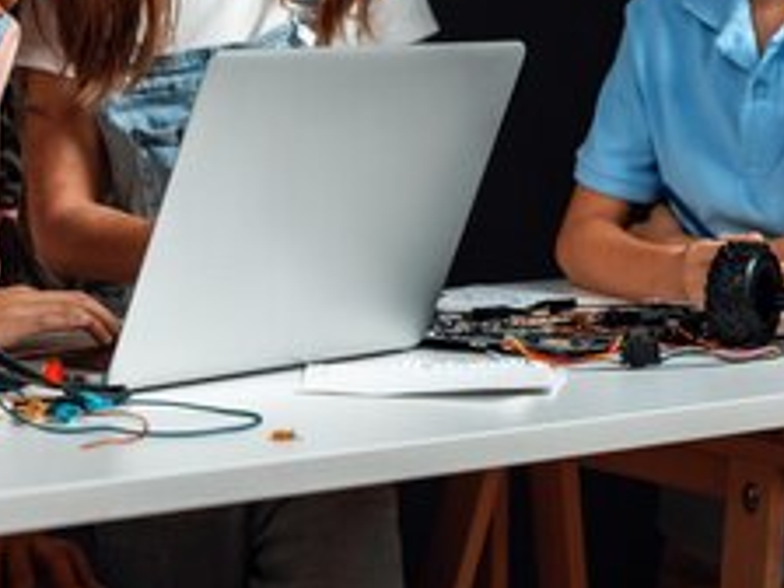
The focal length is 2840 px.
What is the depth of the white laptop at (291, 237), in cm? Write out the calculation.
Opposite edges: (110, 381), (522, 48)
Actual size ≈ 38.6 cm
Size in the image = √((522 − 110)² + (381 − 48)²) = 530 px
Depth = focal length × actual size ÷ size in the image = 2840 × 38.6 ÷ 530 = 206.8 cm
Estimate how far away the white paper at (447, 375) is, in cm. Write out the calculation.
Opposite edges: (300, 375), (564, 373)
Actual size ≈ 19.5 cm
Size in the image = √((564 − 300)² + (375 − 373)²) = 264 px
Depth = focal length × actual size ÷ size in the image = 2840 × 19.5 ÷ 264 = 209.8 cm
